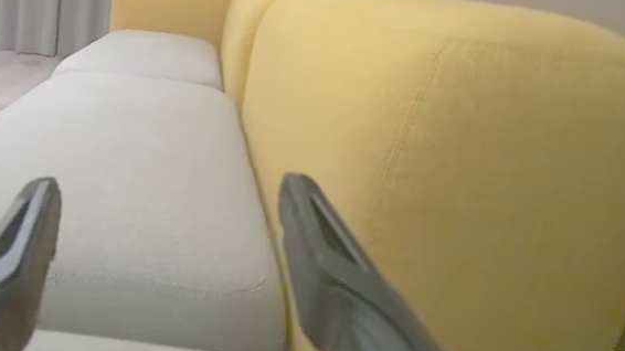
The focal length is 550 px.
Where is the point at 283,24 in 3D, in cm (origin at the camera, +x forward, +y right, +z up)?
(117.9, -6.1, 32.3)

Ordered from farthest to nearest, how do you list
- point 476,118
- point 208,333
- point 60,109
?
point 60,109 > point 208,333 > point 476,118

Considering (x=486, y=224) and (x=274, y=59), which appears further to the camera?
(x=274, y=59)

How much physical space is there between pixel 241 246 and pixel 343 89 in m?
0.242

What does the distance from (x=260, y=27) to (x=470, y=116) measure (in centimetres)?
108.2

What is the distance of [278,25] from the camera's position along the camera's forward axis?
1222mm

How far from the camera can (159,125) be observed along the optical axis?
106.7 cm

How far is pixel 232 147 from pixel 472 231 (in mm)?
627

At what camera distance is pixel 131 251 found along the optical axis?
0.634 metres

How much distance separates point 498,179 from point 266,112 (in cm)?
63.2

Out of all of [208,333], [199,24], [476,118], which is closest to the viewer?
[476,118]

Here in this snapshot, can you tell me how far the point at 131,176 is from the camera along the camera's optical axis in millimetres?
801

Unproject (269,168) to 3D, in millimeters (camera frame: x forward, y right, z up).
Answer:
(981, -75, 13)

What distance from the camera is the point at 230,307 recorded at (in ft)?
2.120

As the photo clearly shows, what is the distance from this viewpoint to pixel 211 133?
1.132 meters

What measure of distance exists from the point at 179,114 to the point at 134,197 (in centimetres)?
48.2

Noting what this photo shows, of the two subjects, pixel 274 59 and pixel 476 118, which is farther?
pixel 274 59

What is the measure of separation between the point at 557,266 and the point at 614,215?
6.8 cm

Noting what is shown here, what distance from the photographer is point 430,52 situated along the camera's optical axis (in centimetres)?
55.3

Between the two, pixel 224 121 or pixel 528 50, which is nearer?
pixel 528 50

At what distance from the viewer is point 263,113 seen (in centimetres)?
117.1

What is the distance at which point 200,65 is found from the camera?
197.3 centimetres

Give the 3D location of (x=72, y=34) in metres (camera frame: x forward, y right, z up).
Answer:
(3.465, -1.624, 0.977)
